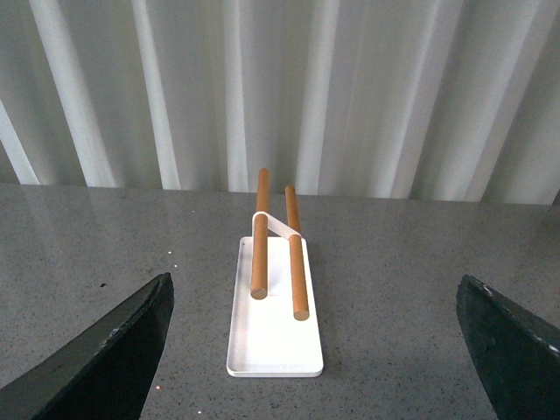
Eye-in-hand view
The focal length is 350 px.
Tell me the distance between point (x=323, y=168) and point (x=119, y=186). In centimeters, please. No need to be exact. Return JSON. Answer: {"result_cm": 43}
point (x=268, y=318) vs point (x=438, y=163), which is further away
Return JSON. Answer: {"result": "point (x=438, y=163)"}
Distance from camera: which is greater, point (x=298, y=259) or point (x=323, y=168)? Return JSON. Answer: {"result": "point (x=323, y=168)"}
